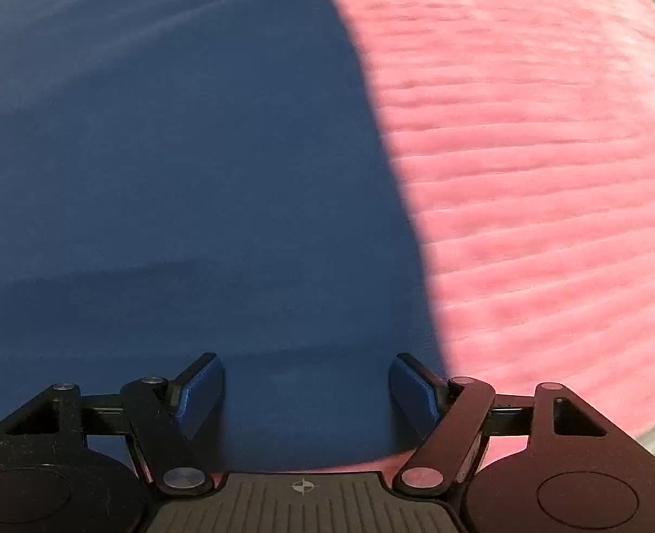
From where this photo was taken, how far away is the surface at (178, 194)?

approx. 0.211 meters

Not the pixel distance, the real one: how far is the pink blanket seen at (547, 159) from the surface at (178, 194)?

approx. 0.226 meters

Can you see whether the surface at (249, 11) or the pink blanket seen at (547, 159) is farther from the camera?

the surface at (249, 11)

